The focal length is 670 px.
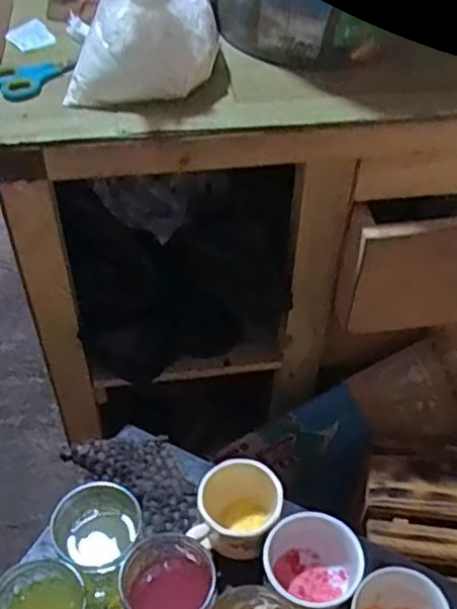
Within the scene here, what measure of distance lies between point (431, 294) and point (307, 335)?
15.6cm

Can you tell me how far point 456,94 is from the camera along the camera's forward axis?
0.649 m

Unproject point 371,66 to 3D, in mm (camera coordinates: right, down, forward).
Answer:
(141, -234, 693)

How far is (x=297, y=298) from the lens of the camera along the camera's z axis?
30.22 inches

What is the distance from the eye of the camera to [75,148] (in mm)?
612

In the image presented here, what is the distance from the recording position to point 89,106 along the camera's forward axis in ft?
2.069

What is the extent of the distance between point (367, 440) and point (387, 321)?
0.178 m

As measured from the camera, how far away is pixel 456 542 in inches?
29.74

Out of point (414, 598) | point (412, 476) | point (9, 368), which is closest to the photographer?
point (414, 598)

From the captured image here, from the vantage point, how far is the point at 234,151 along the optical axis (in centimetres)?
63.2

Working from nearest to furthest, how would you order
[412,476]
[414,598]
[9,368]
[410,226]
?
1. [414,598]
2. [410,226]
3. [412,476]
4. [9,368]

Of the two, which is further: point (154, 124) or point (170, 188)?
point (170, 188)

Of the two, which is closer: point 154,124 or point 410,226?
point 154,124

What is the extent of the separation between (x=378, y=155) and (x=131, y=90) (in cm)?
23.8

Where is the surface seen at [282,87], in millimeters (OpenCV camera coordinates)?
(51, -205, 663)

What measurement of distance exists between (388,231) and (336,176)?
7.3 cm

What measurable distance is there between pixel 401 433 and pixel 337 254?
0.261 m

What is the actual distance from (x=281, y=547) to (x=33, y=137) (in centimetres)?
44.3

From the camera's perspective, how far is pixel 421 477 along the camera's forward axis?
0.817 meters

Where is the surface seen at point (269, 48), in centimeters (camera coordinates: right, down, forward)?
(4.0, -25.0, 68.7)

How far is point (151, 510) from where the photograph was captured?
0.654 m

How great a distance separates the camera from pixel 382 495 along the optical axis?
0.803 meters

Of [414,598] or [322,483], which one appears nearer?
[414,598]
